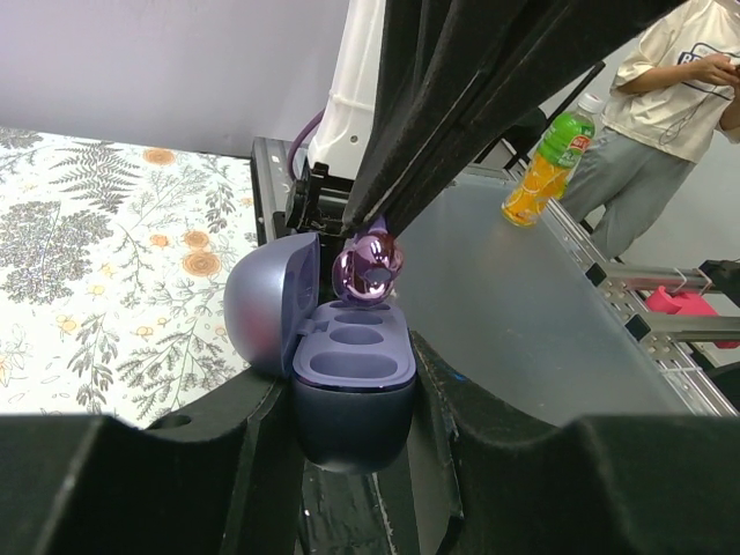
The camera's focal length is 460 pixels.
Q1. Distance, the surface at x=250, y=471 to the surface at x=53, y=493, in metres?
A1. roughly 0.04 m

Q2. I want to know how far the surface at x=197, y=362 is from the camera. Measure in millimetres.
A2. roughly 409 mm

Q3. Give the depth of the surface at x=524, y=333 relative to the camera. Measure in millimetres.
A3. roughly 576 mm

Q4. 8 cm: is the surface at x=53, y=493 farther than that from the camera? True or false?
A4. false

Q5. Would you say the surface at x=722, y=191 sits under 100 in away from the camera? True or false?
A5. true

